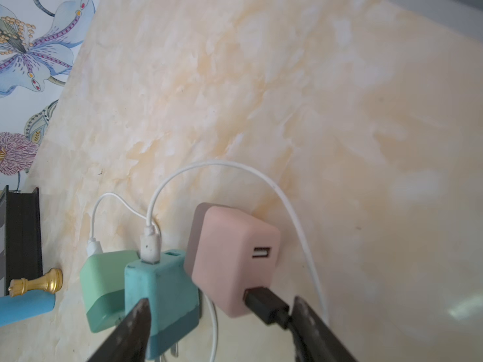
> Does the black USB plug sit on the left-hand side of the gripper in this picture? (yes/no)
no
> In the direction the fingers point, how far is the pink charger ahead of the jaws? Tell me briefly.
About 0.4 in.
> Tell me the horizontal and vertical moves to align the end effector with the pink charger. Tell me briefly.
0.2 in right and 0.7 in up, roughly.
> How much do I need to move up or down, in my own frame, to center the gripper on the black USB plug? Tell me briefly.
You need 0.4 in up.
